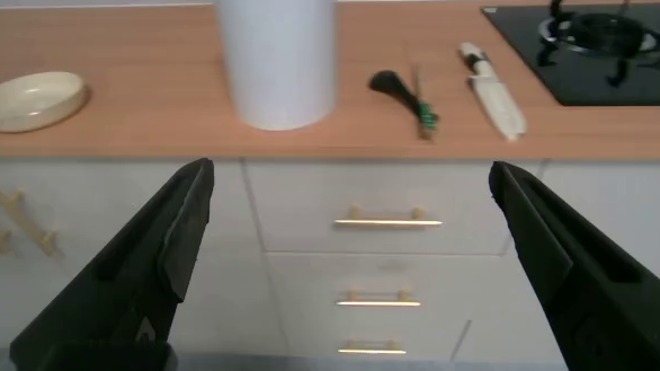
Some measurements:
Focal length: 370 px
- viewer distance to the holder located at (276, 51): 0.39 meters
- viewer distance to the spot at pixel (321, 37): 0.40 meters
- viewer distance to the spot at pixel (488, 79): 0.51 meters
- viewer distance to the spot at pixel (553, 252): 0.09 meters
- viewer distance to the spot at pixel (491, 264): 0.59 meters
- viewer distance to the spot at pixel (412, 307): 0.69 meters
